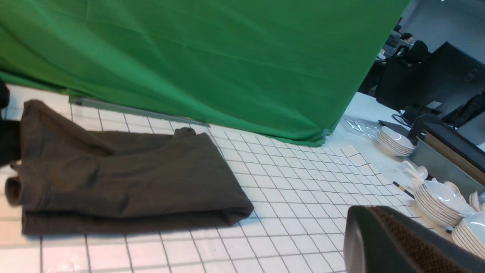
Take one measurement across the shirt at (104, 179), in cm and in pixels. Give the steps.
Physical size ≈ 32.4 cm
Edges: (19, 165), (253, 206)
Size in pixels = √((253 − 19)² + (206 − 165)²) = 238 px
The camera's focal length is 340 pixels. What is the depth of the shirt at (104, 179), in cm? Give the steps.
Distance = focal length × physical size / size in pixels = 340 × 32.4 / 238 = 46.3 cm
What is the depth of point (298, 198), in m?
0.722
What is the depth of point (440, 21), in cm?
471.2
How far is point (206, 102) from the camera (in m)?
0.794
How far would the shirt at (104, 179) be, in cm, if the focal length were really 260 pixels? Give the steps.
Distance = focal length × physical size / size in pixels = 260 × 32.4 / 238 = 35.4 cm
